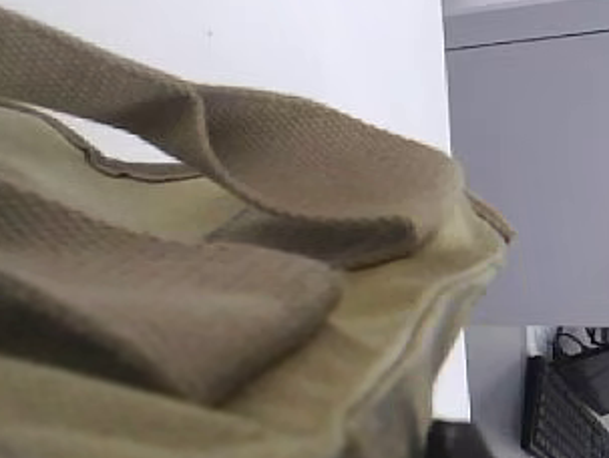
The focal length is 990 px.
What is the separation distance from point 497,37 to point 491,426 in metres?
0.451

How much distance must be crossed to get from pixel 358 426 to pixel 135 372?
0.024 metres

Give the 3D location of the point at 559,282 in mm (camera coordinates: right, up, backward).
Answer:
(288, -60, -1097)

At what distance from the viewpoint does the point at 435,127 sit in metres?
0.671

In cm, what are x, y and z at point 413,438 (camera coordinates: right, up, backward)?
(1.2, -2.3, -10.8)

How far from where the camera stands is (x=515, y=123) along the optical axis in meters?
1.095

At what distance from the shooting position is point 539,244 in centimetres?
110.1

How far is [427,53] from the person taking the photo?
2.180 ft

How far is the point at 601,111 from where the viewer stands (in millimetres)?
1048

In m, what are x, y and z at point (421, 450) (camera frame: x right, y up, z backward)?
(0.013, -0.024, -0.107)

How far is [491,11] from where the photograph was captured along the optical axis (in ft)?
2.335

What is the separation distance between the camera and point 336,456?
93 mm

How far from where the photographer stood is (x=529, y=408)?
1.217 metres

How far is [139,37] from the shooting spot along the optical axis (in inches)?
15.75

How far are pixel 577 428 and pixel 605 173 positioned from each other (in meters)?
0.424

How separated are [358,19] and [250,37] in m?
0.123
